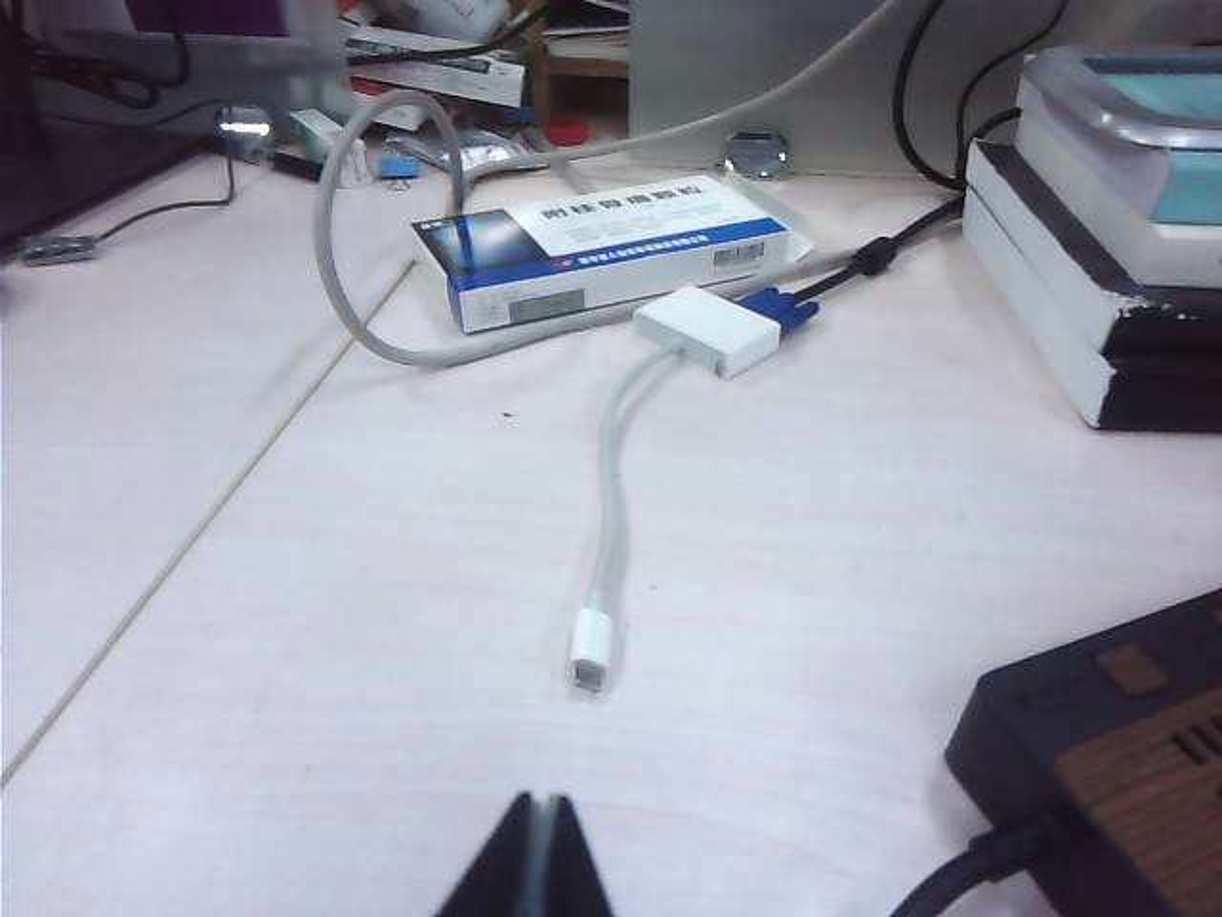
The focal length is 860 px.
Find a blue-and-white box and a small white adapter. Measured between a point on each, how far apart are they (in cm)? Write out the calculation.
Blue-and-white box: at (541, 258), depth ≈ 43.2 cm
Small white adapter: at (722, 335), depth ≈ 39.3 cm
Difference in the image plane ≈ 9.7 cm
Depth difference = 43.2 − 39.3 = 3.9 cm
Straight-line distance = √(difference in the image plane² + depth difference²) = √(9.7² + 3.9²) = 10.5 cm
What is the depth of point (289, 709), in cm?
24.8
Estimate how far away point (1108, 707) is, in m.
0.211
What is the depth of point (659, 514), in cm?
31.6
